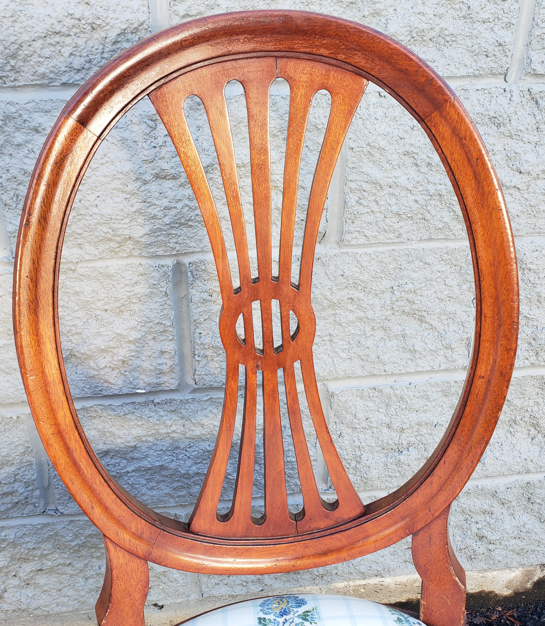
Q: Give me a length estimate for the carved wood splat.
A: 49.3 cm or so.
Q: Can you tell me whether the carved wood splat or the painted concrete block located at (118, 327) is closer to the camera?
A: The carved wood splat, I think.
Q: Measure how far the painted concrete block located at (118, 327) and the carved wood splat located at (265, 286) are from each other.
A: roughly 34.1 cm
